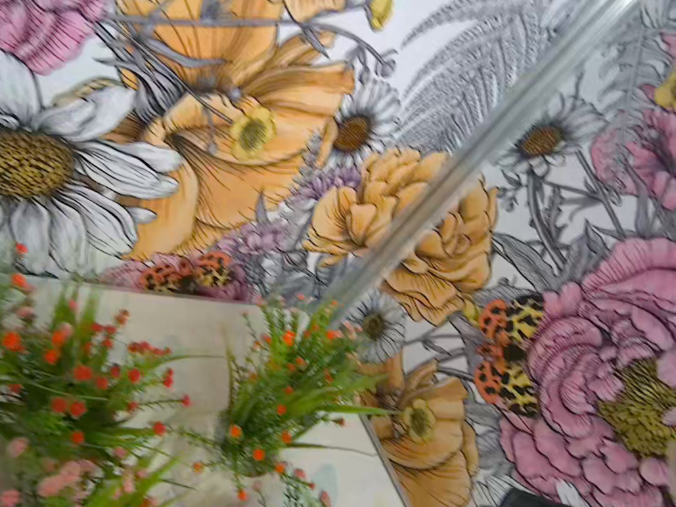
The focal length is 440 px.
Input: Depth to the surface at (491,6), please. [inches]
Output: ~22.9 inches.
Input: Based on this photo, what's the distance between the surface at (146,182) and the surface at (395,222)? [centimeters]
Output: ~42.7 centimeters.
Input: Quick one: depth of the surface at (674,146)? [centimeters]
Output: ~59.7 centimeters.
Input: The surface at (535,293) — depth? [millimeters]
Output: ~662 millimeters.
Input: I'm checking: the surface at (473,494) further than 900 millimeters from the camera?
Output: No.
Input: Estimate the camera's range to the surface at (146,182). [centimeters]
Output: ~49.7 centimeters.
